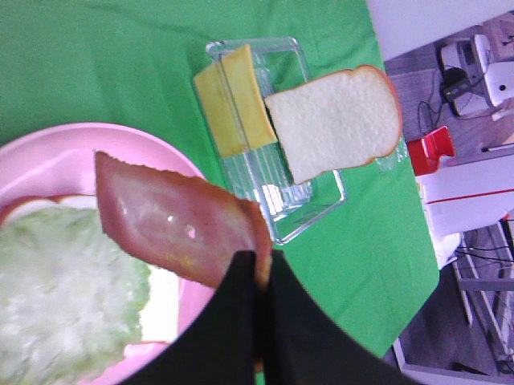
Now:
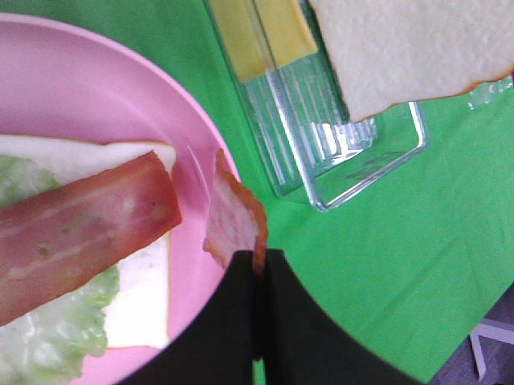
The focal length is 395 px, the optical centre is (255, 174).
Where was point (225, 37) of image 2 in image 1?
[210, 127]
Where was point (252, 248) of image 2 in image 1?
[254, 249]
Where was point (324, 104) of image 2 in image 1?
[277, 172]
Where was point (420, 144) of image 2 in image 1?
[342, 199]
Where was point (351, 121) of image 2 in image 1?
[295, 184]
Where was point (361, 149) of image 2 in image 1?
[302, 204]
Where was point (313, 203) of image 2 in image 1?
[274, 239]
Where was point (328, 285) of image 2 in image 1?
hidden
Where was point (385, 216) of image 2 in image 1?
[321, 253]
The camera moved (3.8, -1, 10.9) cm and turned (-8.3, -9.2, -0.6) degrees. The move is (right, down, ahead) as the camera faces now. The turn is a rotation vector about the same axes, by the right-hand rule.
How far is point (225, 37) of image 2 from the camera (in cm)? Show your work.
In image 1: (210, 127)
Lens distortion: small
Without the rotation = (210, 127) rotated by (8.3, 9.2, 0.6) degrees = (274, 68)
Disparity in x = 274 - 225 = 49 px
Pixels from centre = 274 - 255 = 19 px
Depth = (focal length * move right - pixels from centre * move ahead) / disparity = (395 * 3.8 - 19 * 10.9) / 49 = (1501 - 207.1) / 49 = 1293.9 / 49 = 26.4 cm
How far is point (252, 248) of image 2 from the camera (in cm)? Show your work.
In image 1: (254, 249)
Lens distortion: small
Without the rotation = (254, 249) rotated by (8.3, 9.2, 0.6) degrees = (317, 192)
Disparity in x = 317 - 252 = 65 px
Pixels from centre = 317 - 255 = 62 px
Depth = (focal length * move right - pixels from centre * move ahead) / disparity = (395 * 3.8 - 62 * 10.9) / 65 = (1501 - 675.8) / 65 = 825.2 / 65 = 12.7 cm
